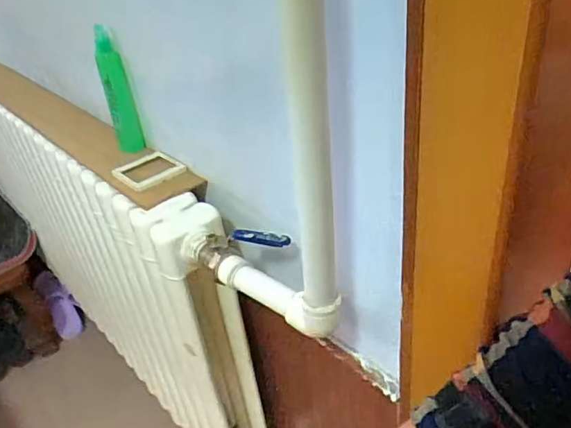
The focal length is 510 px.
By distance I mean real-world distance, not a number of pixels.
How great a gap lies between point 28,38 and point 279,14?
925mm

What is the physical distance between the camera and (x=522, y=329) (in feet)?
1.266

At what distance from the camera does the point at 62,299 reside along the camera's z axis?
1681mm

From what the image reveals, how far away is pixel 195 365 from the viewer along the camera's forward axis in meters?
0.792

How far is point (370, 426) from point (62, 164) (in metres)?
0.741

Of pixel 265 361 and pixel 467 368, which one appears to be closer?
pixel 467 368

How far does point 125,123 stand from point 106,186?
11.1 cm

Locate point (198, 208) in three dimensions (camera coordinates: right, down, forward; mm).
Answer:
(-120, -8, 700)

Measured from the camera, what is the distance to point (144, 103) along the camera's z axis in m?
0.741

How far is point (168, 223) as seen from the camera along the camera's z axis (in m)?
0.677

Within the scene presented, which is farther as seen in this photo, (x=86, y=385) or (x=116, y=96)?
(x=86, y=385)

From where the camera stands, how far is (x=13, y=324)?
5.272 ft

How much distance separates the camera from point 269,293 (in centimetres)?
57.8

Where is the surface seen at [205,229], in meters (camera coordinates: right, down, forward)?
(-0.105, 0.021, 0.673)

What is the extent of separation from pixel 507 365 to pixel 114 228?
0.587 m

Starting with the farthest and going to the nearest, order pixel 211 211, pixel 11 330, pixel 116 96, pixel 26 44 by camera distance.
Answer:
1. pixel 11 330
2. pixel 26 44
3. pixel 116 96
4. pixel 211 211

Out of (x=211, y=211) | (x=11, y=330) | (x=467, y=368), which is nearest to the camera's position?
(x=467, y=368)

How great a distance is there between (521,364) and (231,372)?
2.150ft

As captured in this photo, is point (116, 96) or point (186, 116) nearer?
point (186, 116)

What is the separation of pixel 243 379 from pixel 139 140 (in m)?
0.463

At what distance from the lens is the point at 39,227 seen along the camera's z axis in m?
1.467

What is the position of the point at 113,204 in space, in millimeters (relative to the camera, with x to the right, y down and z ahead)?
(-245, -14, 730)

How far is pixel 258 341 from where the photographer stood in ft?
2.891
